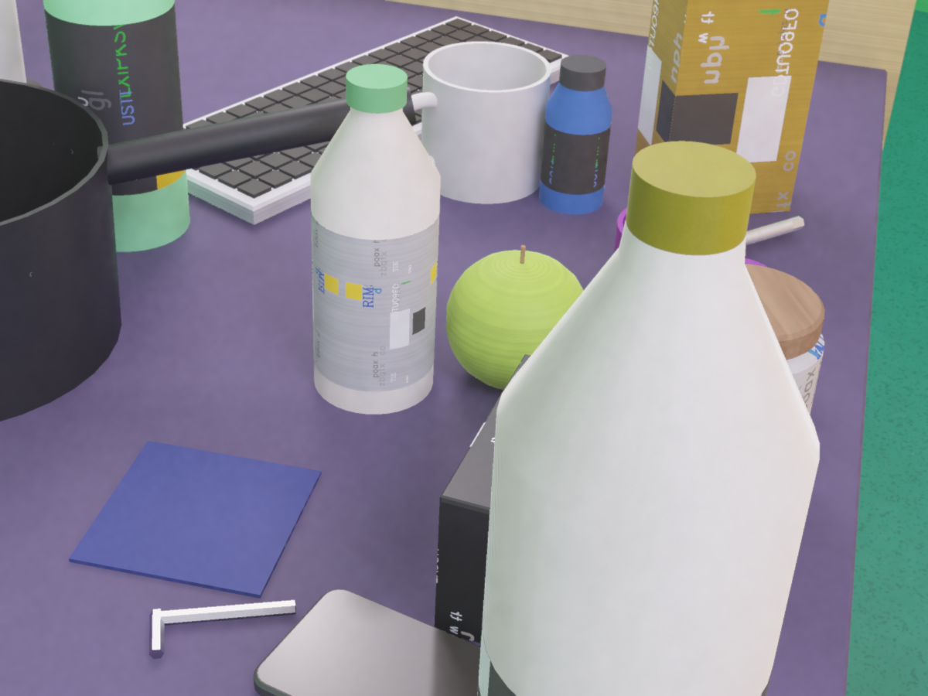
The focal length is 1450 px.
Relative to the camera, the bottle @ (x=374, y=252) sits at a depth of 73.1 cm.
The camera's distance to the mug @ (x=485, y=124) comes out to 96.1 cm.
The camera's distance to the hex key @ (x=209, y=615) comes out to 64.9 cm.
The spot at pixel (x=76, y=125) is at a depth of 83.7 cm.
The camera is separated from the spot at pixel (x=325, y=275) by 75.1 cm.
